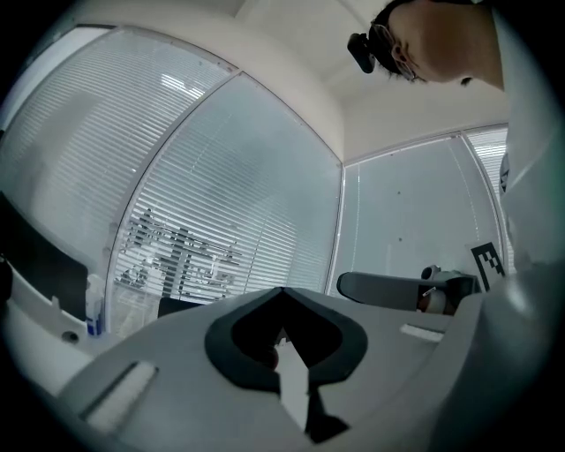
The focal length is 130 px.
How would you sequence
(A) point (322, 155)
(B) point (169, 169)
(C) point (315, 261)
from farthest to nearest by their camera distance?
(A) point (322, 155) > (C) point (315, 261) > (B) point (169, 169)

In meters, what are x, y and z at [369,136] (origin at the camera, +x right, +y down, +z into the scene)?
(0.908, -0.922, 1.104)

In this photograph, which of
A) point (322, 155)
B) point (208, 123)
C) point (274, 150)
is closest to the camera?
point (208, 123)

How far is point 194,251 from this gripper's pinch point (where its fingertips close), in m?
0.482

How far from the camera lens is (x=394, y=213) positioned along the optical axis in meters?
0.774

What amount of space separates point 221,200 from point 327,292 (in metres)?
0.943

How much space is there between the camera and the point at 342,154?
49.34 inches

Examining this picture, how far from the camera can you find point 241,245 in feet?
1.854

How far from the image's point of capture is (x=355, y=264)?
86.6 centimetres

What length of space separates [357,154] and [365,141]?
0.184 m

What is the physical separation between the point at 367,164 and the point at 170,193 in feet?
4.660

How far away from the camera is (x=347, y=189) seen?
1129 mm

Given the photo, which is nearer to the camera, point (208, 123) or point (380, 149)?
point (208, 123)

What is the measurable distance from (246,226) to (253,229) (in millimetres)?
38

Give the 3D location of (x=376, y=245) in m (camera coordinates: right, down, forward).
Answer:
(0.644, 0.151, 0.802)

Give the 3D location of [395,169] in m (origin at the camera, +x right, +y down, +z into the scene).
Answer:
(0.910, -0.443, 0.837)

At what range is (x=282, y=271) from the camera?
696 mm

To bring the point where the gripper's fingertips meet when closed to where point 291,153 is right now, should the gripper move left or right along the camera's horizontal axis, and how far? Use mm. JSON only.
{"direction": "right", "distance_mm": 49}

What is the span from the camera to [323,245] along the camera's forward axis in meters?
0.933

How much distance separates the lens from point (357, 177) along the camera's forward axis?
108.2 centimetres

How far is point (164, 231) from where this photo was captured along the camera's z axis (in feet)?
1.259

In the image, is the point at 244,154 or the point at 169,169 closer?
the point at 169,169

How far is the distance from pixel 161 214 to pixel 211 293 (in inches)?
14.18

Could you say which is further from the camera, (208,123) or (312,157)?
(312,157)

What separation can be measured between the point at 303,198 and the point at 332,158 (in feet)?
2.028

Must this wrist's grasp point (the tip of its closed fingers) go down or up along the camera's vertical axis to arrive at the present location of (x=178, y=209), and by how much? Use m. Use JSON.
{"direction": "up", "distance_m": 0.106}

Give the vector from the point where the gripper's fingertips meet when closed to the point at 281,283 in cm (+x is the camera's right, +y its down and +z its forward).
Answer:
(-1.7, 26.9, 57.0)
